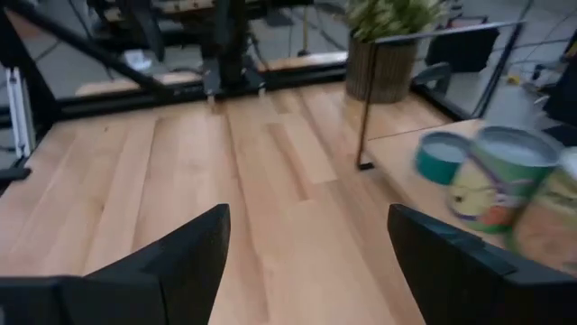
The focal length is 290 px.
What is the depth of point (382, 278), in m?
0.294
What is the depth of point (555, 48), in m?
2.910
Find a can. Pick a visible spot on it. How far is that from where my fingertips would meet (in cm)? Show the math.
Where the fingertips would meet: at (315, 213), depth: about 10.9 cm
Can: at (511, 161), depth: about 23.1 cm
Ahead = object depth - fingertip depth = 23.1 - 10.9 = 12.2 cm
Right of the fingertips: about 17.0 cm
Down from the fingertips: about -2.1 cm
Total distance = sqrt(ahead^2 + right^2 + down^2) = sqrt(12.2^2 + 17.0^2 + (-2.1)^2) = 21.0 cm
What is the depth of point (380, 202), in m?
0.372
